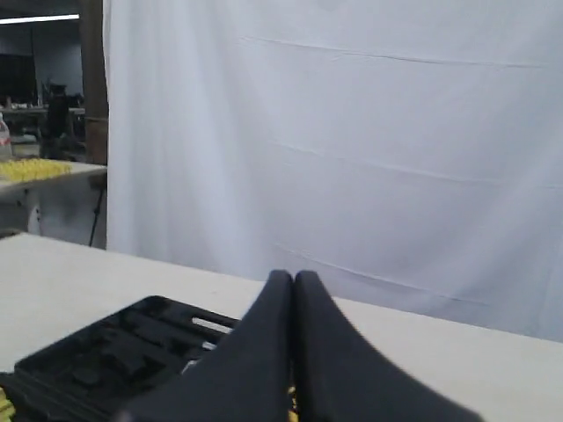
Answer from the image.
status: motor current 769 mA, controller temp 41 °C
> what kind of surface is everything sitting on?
a white tabletop
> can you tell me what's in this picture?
a dark gripper reaches over a pale table with a black case or tray and some yellow bits on it, with a white sheet hung behind and another table in the background.
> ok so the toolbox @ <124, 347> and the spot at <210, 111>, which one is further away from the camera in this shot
the spot at <210, 111>
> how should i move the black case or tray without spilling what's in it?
keep it level and support both sides
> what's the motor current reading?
769 mA
